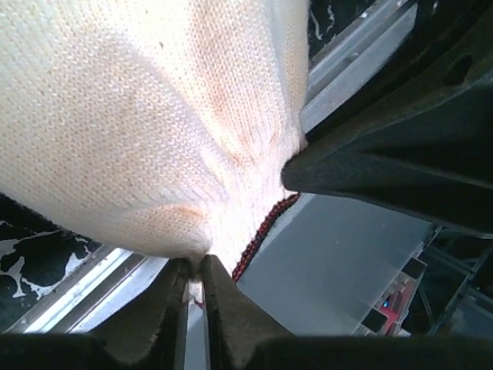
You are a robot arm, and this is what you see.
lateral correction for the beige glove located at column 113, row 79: left
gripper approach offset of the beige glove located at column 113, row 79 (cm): 1.0
